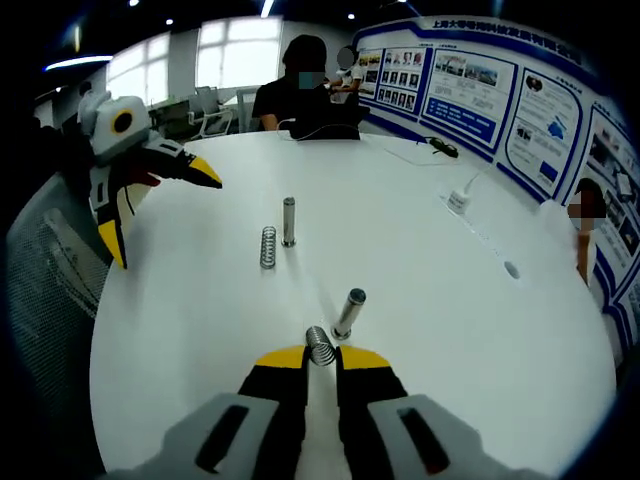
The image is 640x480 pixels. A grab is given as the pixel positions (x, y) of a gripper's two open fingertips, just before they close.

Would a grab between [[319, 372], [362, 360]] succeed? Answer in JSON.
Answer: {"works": false, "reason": "misses"}

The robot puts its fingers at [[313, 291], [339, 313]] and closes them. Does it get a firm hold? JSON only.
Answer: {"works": false, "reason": "finger_hits_object"}

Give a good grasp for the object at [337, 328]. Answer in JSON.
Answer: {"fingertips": [[332, 307], [362, 329]]}

